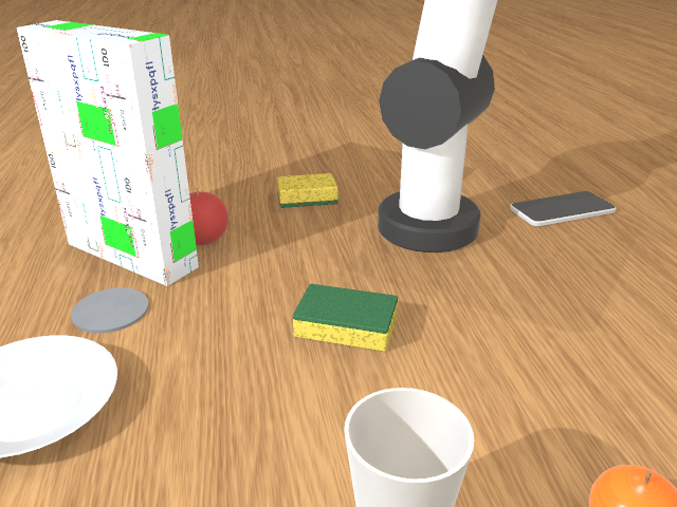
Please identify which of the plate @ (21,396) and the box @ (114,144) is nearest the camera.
plate

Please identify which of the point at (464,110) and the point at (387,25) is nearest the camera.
point at (464,110)

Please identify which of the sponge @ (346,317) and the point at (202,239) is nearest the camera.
sponge @ (346,317)

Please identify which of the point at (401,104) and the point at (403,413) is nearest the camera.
point at (403,413)

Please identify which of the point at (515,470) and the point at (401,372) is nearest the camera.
point at (515,470)

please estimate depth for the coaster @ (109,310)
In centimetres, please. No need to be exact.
72

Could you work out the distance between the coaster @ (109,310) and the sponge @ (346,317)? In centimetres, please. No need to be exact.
28

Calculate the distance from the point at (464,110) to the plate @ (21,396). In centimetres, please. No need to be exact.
57

